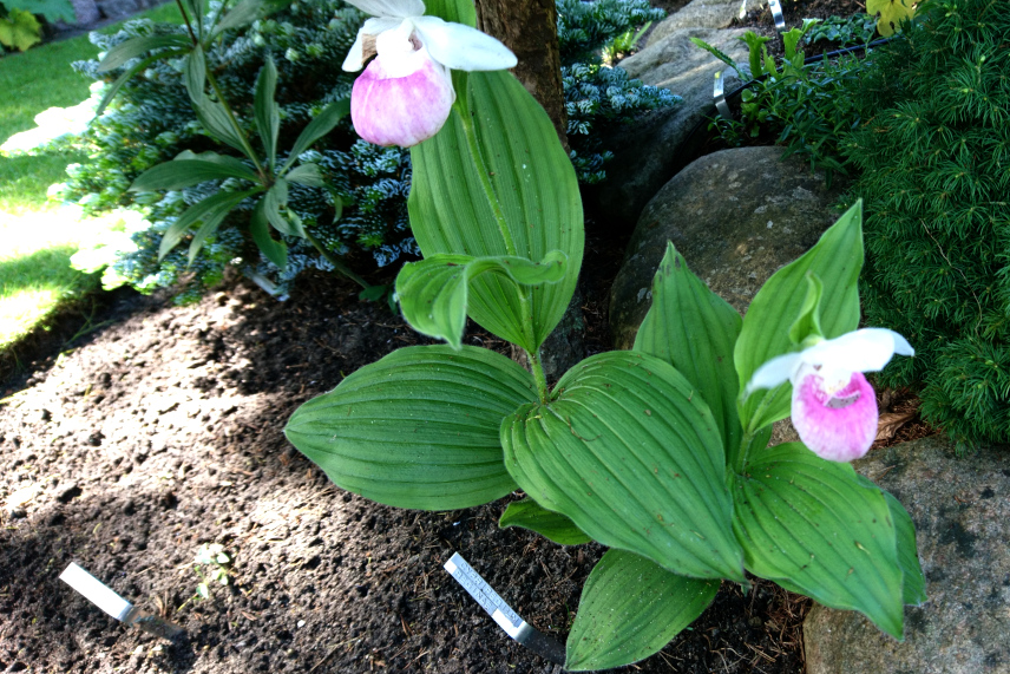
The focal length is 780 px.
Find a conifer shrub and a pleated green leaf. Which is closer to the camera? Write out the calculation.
Conifer shrub: pixel (340, 154), depth ≈ 80.3 cm
Pleated green leaf: pixel (518, 195), depth ≈ 53.9 cm
Comparison: 53.9 < 80.3
Answer: pleated green leaf
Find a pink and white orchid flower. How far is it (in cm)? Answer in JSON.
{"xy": [404, 57], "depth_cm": 40.1}
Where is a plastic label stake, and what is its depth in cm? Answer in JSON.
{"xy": [116, 603], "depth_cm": 56.8}
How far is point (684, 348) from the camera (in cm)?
52.6
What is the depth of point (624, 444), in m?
0.47
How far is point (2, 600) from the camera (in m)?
0.66
